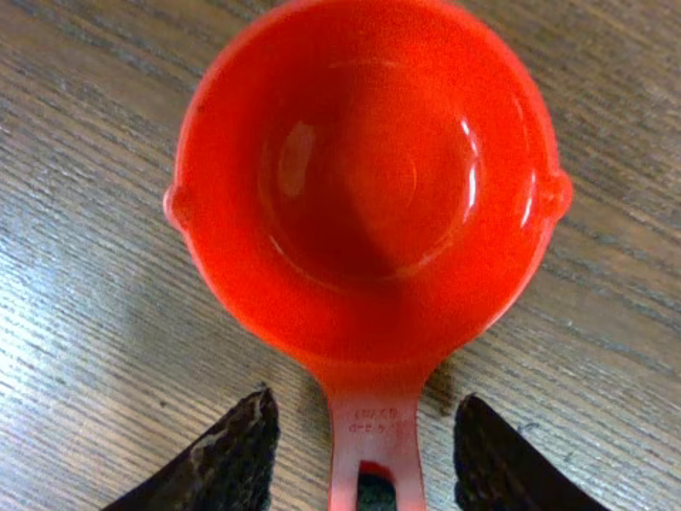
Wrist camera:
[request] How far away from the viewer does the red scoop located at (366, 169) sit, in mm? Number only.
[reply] 96
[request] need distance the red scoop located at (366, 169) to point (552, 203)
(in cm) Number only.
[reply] 3.9
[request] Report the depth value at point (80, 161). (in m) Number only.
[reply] 0.106
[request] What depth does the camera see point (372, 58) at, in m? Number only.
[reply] 0.086
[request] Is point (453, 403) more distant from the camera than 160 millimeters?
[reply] nope
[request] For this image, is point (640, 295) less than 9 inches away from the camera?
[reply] yep
